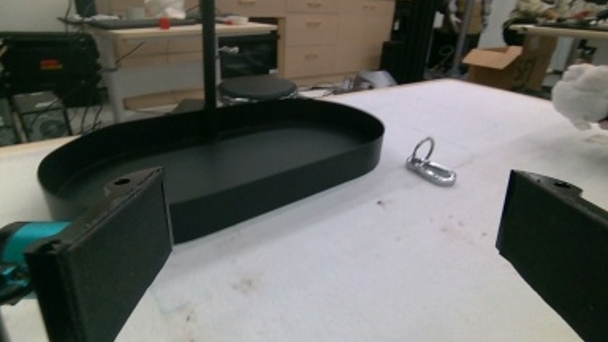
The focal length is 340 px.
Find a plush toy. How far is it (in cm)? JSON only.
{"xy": [594, 91], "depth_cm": 32.3}
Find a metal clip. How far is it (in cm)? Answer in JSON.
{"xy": [433, 171], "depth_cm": 30.6}
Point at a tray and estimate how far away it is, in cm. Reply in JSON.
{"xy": [249, 157], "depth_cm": 32.7}
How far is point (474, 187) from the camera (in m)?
0.295
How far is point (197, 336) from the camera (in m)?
0.155
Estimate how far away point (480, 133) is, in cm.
41.7
